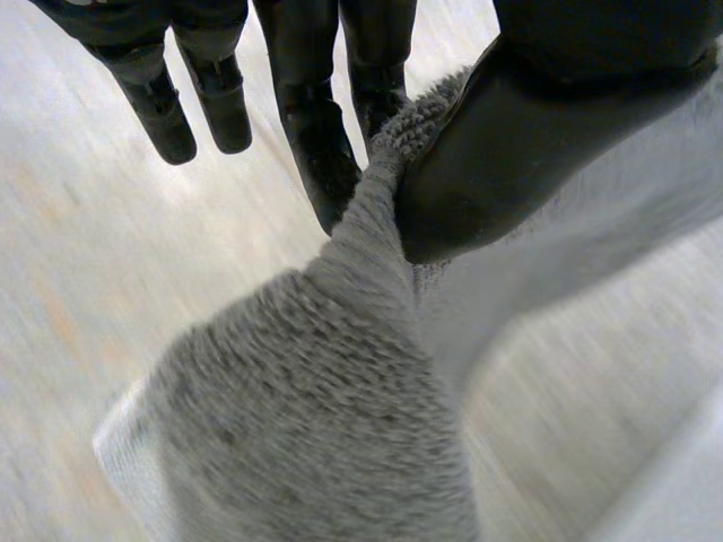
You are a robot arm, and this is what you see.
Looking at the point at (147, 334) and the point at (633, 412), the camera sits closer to the point at (147, 334).
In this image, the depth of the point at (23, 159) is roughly 22.1 inches.
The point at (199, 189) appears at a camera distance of 23.8 inches.
